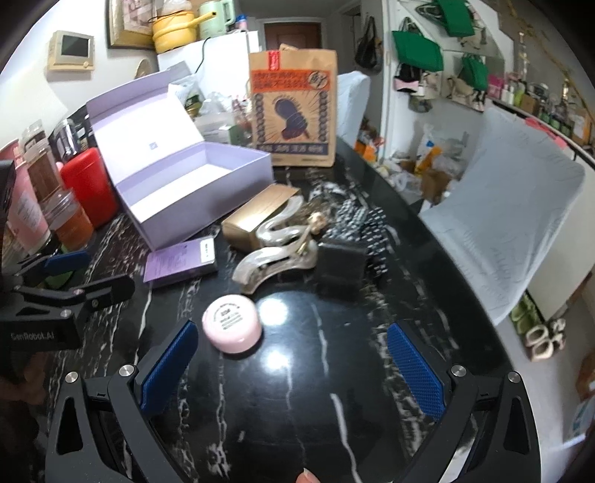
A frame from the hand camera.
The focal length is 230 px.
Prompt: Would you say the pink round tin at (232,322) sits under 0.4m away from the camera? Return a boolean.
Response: true

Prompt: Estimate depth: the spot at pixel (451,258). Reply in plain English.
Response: Approximately 0.237m.

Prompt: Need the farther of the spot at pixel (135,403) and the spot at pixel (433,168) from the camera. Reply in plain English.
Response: The spot at pixel (433,168) is farther.

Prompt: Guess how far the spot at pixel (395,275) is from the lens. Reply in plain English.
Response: Somewhere near 0.224m.

